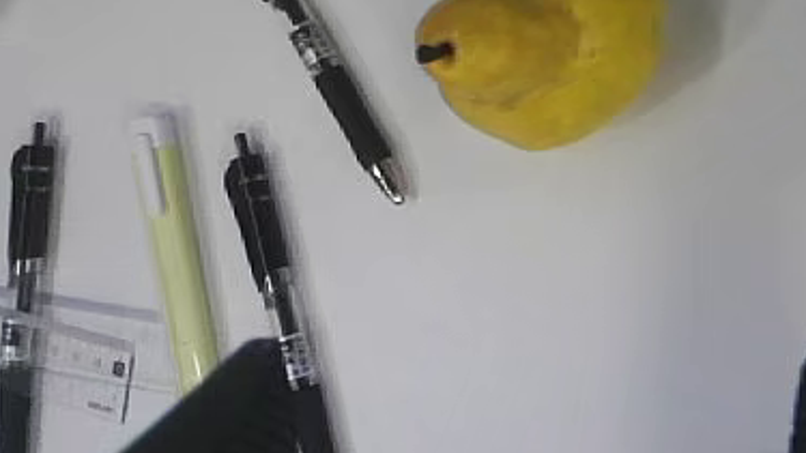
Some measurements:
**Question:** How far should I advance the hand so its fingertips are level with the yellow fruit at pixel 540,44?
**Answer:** 6.9 in

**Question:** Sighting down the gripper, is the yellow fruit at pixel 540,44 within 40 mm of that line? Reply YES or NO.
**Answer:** YES

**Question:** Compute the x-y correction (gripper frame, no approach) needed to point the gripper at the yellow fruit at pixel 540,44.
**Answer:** right: 0.2 in, down: 0.8 in

